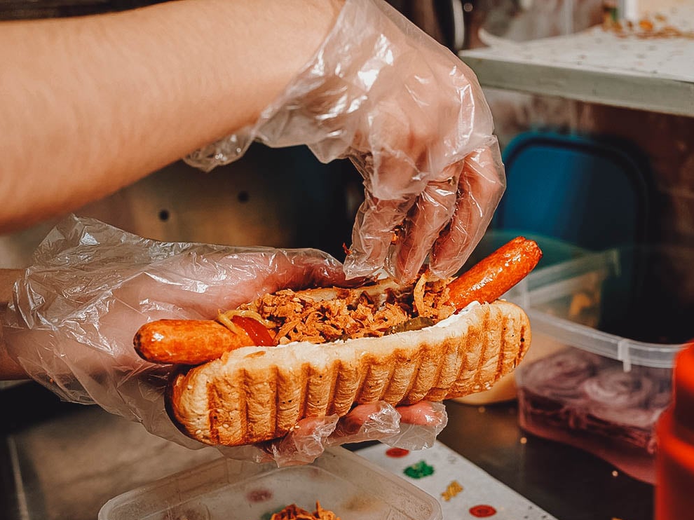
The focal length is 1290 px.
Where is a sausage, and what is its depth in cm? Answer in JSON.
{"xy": [254, 333], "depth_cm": 66.9}
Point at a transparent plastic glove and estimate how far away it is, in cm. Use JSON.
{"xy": [128, 295], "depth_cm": 72.2}
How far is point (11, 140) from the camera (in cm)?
51.4
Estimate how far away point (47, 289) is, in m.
0.72
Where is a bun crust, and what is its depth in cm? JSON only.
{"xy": [346, 375], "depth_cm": 65.1}
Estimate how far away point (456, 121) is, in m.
0.63
